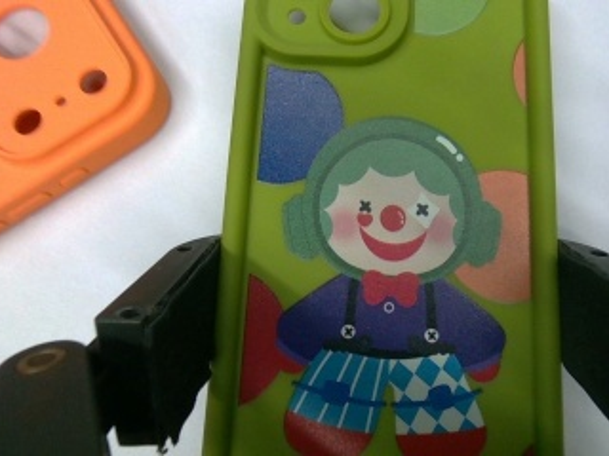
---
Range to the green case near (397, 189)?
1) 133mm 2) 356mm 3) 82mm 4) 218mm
3
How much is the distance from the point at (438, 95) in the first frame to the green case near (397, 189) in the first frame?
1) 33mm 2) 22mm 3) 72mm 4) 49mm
2
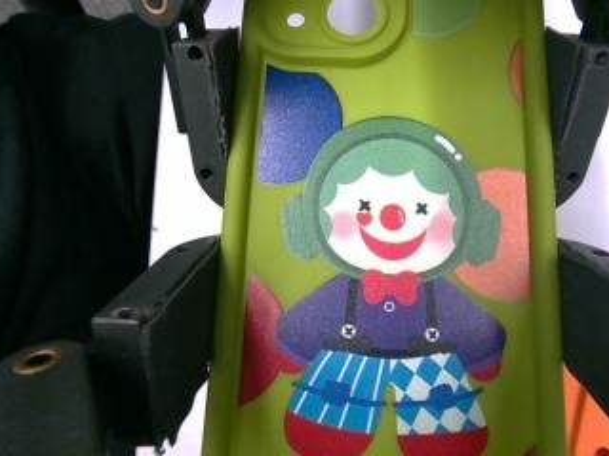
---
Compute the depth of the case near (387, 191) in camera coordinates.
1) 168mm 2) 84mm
2
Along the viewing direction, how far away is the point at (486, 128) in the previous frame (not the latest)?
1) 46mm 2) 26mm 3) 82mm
3
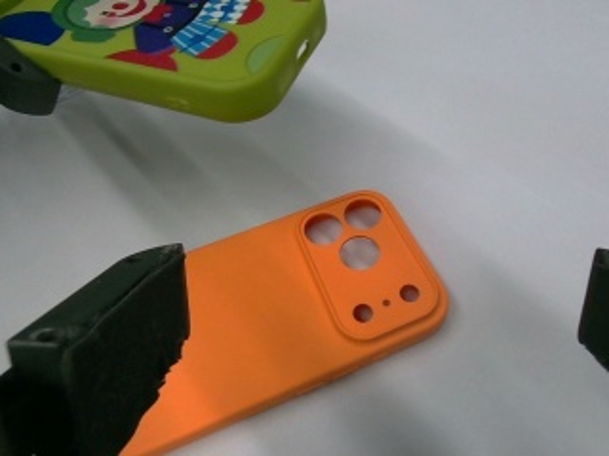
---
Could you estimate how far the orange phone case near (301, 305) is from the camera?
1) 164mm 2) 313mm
1
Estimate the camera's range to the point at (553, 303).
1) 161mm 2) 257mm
1
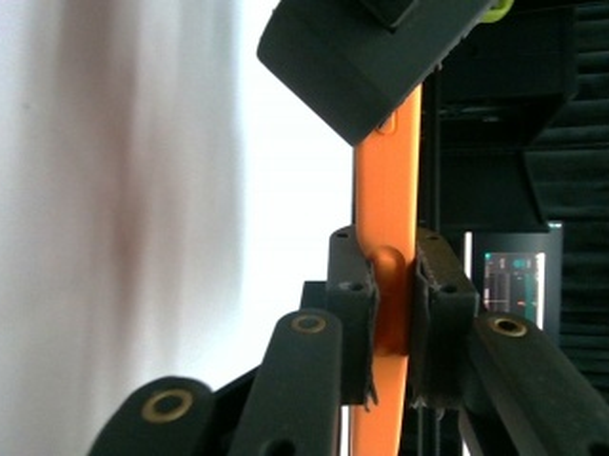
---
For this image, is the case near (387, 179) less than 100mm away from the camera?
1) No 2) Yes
2
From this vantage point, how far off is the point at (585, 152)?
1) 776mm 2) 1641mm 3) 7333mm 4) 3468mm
2
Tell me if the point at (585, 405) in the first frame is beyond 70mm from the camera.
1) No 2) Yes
2
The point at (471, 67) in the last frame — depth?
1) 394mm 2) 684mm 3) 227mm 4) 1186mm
4
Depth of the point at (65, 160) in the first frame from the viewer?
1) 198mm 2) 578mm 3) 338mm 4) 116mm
4
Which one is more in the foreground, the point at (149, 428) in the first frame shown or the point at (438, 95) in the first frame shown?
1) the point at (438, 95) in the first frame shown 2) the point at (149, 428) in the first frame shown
2
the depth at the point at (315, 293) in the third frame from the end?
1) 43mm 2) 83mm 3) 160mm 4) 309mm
2
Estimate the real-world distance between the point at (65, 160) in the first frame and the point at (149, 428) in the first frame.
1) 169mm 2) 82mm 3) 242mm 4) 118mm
2
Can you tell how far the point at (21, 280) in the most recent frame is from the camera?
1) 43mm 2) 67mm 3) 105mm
3
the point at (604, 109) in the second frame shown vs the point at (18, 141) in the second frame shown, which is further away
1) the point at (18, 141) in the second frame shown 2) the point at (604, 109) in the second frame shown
1
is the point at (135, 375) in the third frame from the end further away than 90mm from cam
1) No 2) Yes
1
